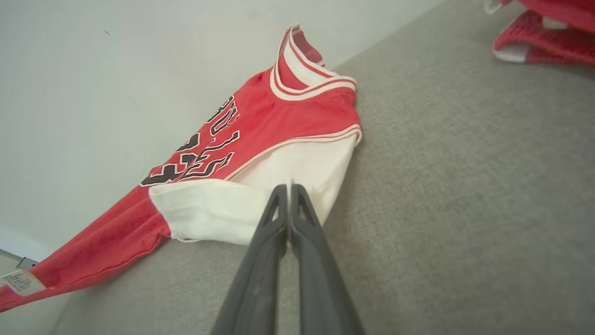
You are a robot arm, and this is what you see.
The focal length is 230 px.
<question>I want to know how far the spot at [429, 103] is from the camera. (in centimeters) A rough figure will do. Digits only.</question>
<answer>15</answer>
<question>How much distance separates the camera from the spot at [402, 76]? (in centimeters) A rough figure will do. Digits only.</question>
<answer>18</answer>
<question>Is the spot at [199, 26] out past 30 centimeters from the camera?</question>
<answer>yes</answer>
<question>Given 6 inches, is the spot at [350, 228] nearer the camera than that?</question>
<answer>yes</answer>
